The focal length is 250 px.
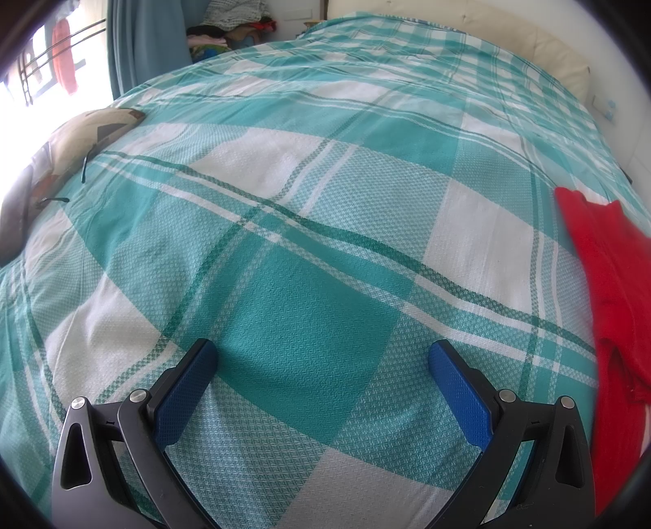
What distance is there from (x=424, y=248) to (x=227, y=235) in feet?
0.339

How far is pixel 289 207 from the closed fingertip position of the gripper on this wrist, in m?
0.073

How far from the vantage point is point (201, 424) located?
0.076 meters

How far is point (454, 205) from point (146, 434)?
18.1cm

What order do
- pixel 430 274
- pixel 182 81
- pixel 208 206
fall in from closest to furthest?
pixel 430 274 → pixel 208 206 → pixel 182 81

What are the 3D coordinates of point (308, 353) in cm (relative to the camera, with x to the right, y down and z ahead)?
(-0.5, 3.1, 9.1)

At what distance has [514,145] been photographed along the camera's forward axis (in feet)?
0.605

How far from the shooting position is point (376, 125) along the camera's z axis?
187 millimetres

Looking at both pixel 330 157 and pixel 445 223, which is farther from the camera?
pixel 330 157

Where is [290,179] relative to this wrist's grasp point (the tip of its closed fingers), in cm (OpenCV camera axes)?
(-2.0, -9.3, 2.2)

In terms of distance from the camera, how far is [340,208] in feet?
0.449

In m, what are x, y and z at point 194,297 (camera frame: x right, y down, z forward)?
(-0.059, 0.012, 0.105)

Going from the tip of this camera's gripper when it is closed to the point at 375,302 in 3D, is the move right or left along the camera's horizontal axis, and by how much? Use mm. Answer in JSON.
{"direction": "right", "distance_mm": 23}

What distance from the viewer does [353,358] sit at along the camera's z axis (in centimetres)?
8.9

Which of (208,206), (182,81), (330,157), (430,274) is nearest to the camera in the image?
(430,274)

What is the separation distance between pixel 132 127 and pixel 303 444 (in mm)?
494

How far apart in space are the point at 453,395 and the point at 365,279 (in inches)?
2.43

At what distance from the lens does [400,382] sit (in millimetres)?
85

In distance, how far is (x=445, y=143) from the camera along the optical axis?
17.2 centimetres

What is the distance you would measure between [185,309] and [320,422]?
7.5cm

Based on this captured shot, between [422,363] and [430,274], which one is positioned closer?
[422,363]

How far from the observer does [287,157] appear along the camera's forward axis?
165 mm

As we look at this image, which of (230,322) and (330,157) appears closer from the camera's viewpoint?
(230,322)

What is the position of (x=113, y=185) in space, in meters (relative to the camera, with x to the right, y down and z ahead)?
(-0.200, -0.082, 0.168)

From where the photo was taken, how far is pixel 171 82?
40.8 centimetres

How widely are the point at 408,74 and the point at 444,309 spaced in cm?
52.1

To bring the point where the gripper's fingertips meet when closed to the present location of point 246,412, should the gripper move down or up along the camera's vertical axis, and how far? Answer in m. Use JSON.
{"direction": "down", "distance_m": 0.018}
